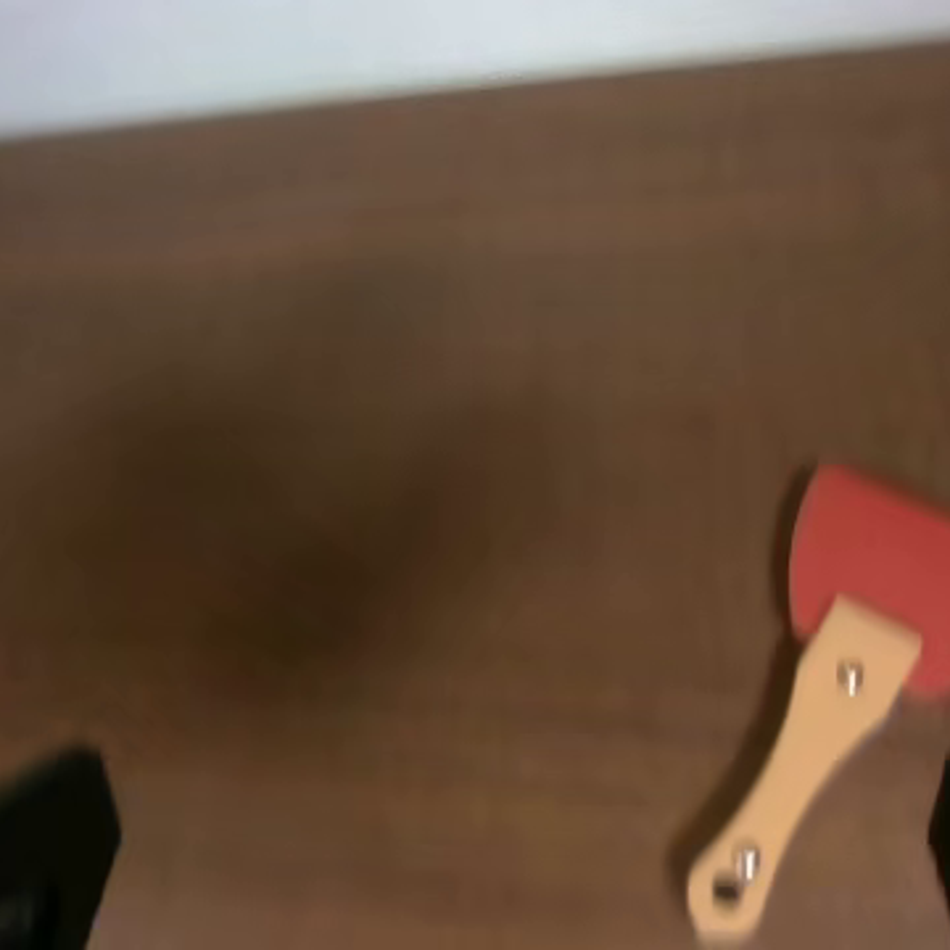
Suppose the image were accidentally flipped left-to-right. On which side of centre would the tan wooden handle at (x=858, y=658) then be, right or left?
left

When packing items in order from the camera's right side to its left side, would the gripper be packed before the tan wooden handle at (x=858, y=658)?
no

